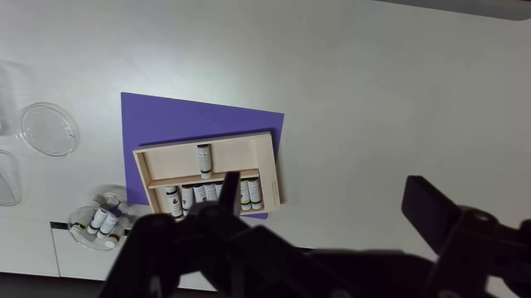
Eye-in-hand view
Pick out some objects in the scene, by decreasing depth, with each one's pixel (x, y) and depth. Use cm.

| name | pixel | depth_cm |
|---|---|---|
| clear plastic container | [10, 188] | 68.9 |
| clear glass bowl | [90, 241] | 67.7 |
| small white tube | [173, 199] | 67.1 |
| small white tube | [111, 220] | 66.5 |
| small white tube | [199, 190] | 66.4 |
| small white tube | [187, 191] | 66.4 |
| small white tube | [210, 188] | 66.4 |
| wooden box | [160, 166] | 66.2 |
| small white tube | [100, 215] | 66.1 |
| small white tube | [253, 183] | 65.7 |
| small white tube | [113, 239] | 65.5 |
| small white tube | [84, 218] | 65.5 |
| clear round lid | [47, 127] | 63.2 |
| small white tube | [203, 153] | 62.8 |
| purple sheet | [146, 119] | 62.5 |

